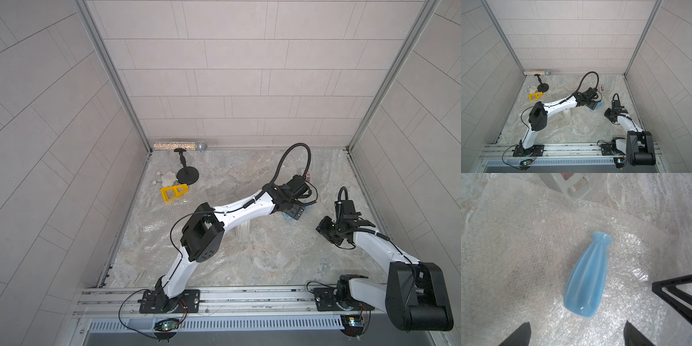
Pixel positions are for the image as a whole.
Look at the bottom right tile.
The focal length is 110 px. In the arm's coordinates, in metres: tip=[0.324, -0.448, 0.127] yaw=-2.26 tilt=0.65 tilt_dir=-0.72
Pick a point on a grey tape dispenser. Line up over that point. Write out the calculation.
Grey tape dispenser: at (564, 176)
Spot straight below the gripper: (578, 307)
Offset right in the picture ≈ -0.025 m
Offset up in the picture ≈ 0.201 m
Picture right, in the arm's axes = (cos(yaw), sin(yaw)) = (cos(-2.26), sin(-2.26)) = (-0.636, -0.772)
Picture up, in the arm's axes = (-sin(yaw), cos(yaw)) = (0.772, -0.636)
Move = offset right × picture right + offset up × picture up = -0.025 × (-0.636, -0.772) + 0.201 × (0.772, -0.636) = (0.171, -0.109) m
Target = tip + move = (0.324, -0.448) + (0.171, -0.109) = (0.495, -0.557) m
Distance to move = √(0.171² + (-0.109)²) = 0.203 m
Lined up before the move (within 0.02 m)? 0.203 ≥ 0.02, so no
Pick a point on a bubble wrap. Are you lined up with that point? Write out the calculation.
Bubble wrap: at (509, 262)
Spot straight below the gripper: (578, 307)
Offset right in the picture ≈ -0.126 m
Offset up in the picture ≈ 0.067 m
Picture right, in the arm's axes = (cos(yaw), sin(yaw)) = (cos(-2.26), sin(-2.26)) = (-0.636, -0.772)
Picture up, in the arm's axes = (-sin(yaw), cos(yaw)) = (0.772, -0.636)
Move = offset right × picture right + offset up × picture up = -0.126 × (-0.636, -0.772) + 0.067 × (0.772, -0.636) = (0.132, 0.055) m
Target = tip + move = (0.324, -0.448) + (0.132, 0.055) = (0.456, -0.393) m
Distance to move = √(0.132² + 0.055²) = 0.143 m
Lined up (within 0.02 m)? 0.143 ≥ 0.02, so no
